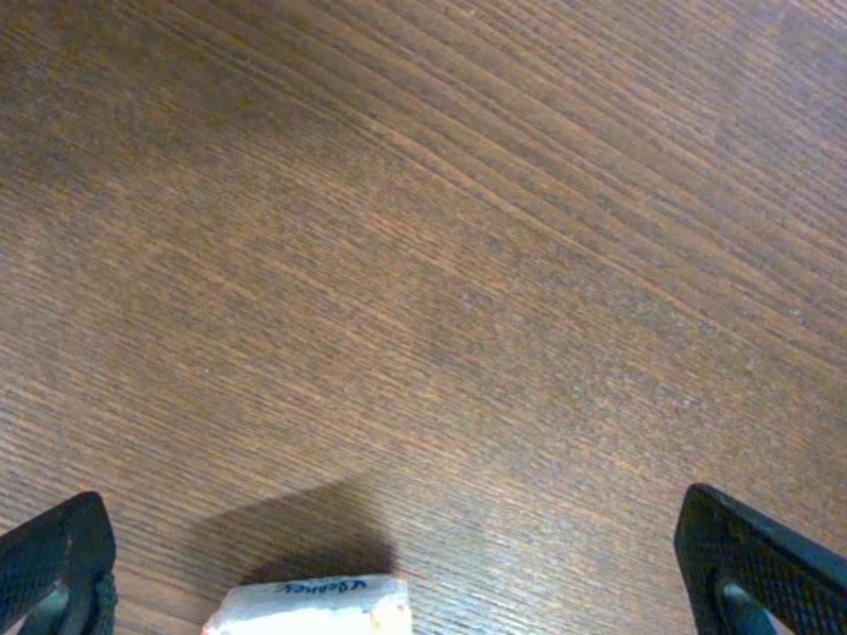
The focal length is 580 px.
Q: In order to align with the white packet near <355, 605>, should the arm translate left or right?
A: Hmm, left.
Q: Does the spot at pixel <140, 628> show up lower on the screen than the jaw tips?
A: Yes.
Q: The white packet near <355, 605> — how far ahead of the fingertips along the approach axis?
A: 1.2 in.
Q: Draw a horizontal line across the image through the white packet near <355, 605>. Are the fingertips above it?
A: Yes.
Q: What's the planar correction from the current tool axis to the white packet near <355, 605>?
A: It's 0.4 in to the left and 2.4 in down.
